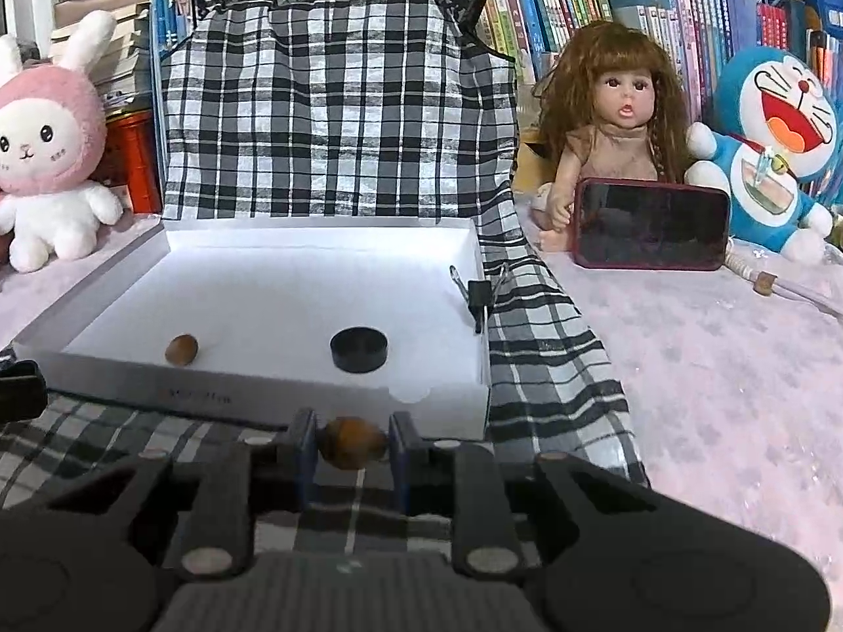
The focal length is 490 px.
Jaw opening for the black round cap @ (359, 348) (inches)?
Around 1.3 inches.
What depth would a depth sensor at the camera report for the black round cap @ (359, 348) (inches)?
Around 11.5 inches.
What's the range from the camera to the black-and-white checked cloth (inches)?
Around 19.7 inches.
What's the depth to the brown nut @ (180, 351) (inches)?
Around 11.8 inches.
